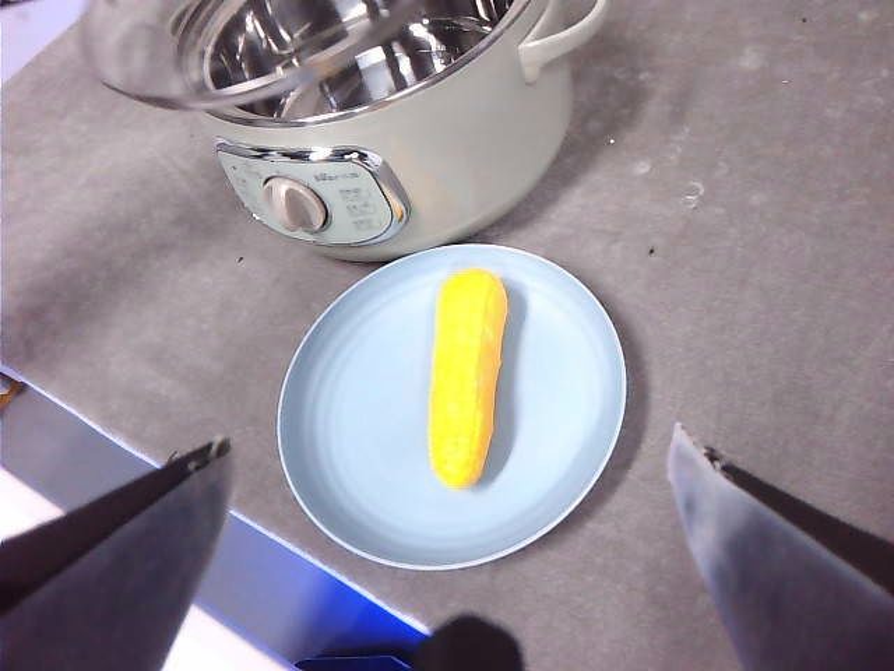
Query: Using a camera-centered coordinate system with x right, y down, z forward, where is the corn, in cm?
Result: (0.8, -1.6, 36.4)
Query: Express the location of the lid relative to the camera as a 3D vector in cm, with the axes being x right, y down, z forward.
Result: (-12.6, -22.7, 47.5)
